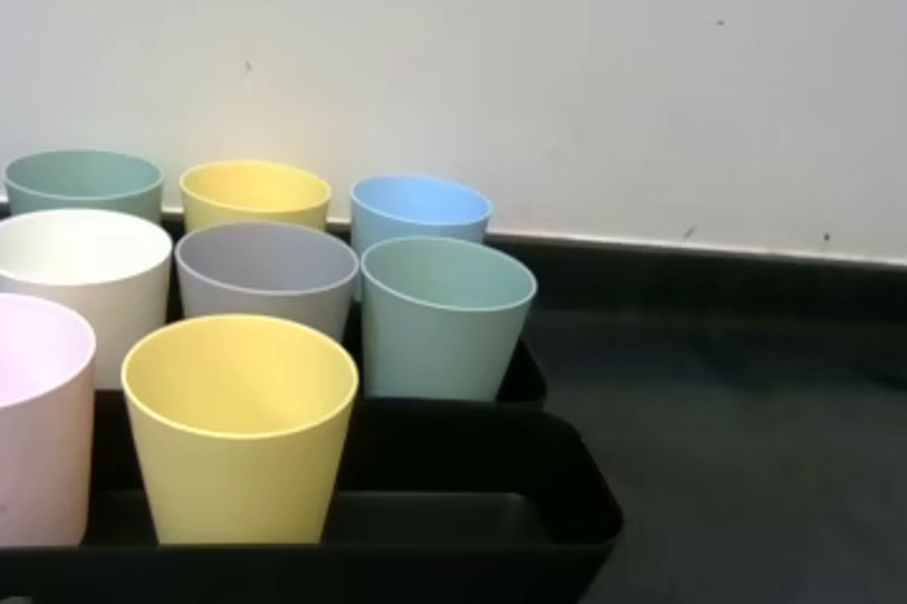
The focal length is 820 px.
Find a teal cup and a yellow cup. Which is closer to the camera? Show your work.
Teal cup: at (415, 334), depth ≈ 33.7 cm
Yellow cup: at (236, 377), depth ≈ 29.8 cm
Compare the depths: 29.8 < 33.7
Closer to the camera: yellow cup
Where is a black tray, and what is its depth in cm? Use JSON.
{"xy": [428, 501], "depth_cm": 35.5}
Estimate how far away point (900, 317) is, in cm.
57.8
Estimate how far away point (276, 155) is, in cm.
47.1
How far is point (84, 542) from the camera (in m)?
0.307
